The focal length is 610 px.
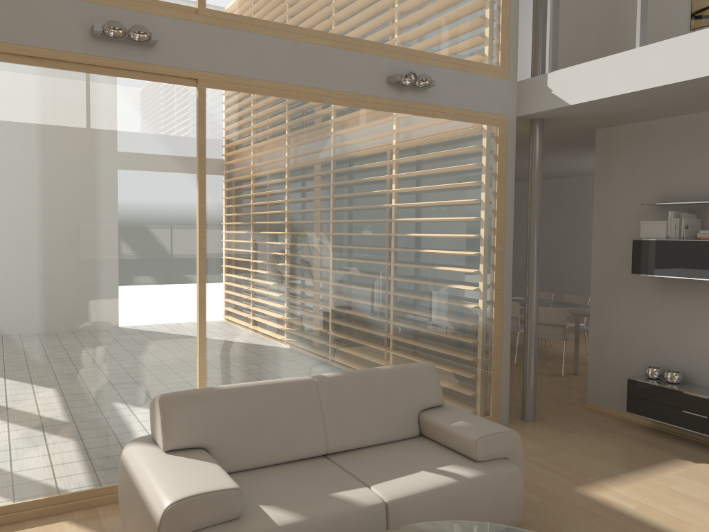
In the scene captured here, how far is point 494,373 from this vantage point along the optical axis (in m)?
5.34

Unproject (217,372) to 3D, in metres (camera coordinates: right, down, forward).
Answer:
(-0.91, 0.71, 4.08)

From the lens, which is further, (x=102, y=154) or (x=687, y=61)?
(x=687, y=61)

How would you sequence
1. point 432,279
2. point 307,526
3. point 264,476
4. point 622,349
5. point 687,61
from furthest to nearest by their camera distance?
point 622,349
point 432,279
point 687,61
point 264,476
point 307,526

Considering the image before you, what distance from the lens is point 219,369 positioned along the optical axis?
4.09 meters

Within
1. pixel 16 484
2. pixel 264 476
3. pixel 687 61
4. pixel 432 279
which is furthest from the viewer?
pixel 432 279

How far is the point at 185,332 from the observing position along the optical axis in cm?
399

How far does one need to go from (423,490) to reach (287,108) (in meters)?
2.62

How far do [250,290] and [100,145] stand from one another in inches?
51.3

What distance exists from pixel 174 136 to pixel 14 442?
6.67 ft

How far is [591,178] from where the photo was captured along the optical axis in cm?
1048

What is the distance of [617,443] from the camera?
16.3 ft

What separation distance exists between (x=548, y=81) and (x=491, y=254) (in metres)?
1.48

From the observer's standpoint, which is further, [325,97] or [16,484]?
[325,97]

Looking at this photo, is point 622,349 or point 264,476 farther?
point 622,349

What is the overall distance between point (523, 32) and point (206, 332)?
745 cm

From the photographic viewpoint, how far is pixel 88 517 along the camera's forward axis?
11.8ft

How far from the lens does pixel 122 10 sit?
12.0ft

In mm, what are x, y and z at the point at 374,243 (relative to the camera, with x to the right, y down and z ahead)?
(155, -170, 4650)

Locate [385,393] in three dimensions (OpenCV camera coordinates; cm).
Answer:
(19, 77, 373)

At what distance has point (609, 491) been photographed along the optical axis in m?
4.05

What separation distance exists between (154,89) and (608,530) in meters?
3.76

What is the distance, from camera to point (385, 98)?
15.2 ft
